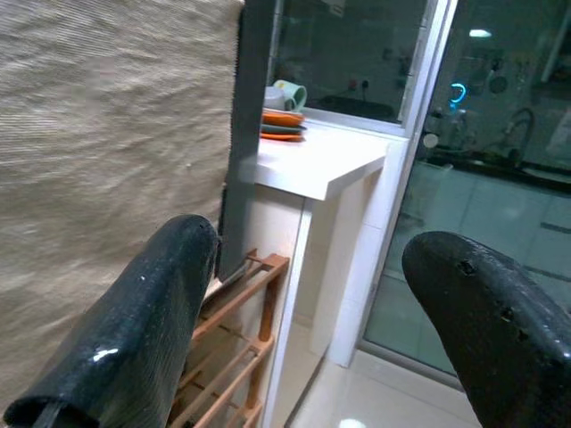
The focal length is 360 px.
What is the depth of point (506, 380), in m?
0.065
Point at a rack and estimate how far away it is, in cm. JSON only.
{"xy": [266, 272], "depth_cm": 61.6}
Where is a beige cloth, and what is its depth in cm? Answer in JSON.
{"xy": [116, 88], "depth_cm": 25.6}
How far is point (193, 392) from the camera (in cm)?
55.9
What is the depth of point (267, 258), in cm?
62.6
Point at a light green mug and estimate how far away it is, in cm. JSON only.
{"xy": [294, 93], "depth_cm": 94.5}
